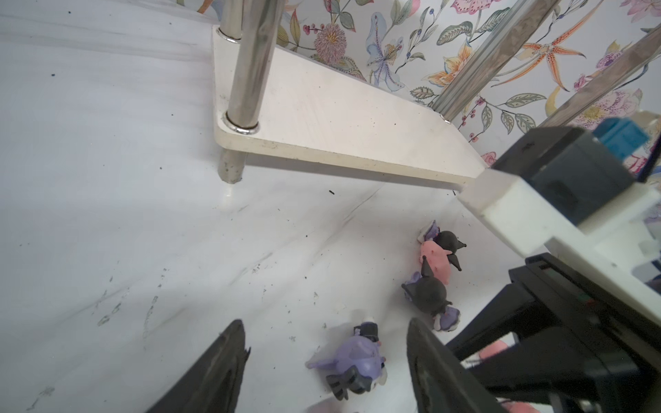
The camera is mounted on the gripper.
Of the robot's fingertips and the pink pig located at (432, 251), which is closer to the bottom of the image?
the robot's fingertips
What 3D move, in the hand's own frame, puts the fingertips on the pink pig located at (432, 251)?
13.2 cm to the right, then 9.3 cm down, then 16.5 cm forward
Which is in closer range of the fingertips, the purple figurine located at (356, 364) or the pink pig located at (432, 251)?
the purple figurine
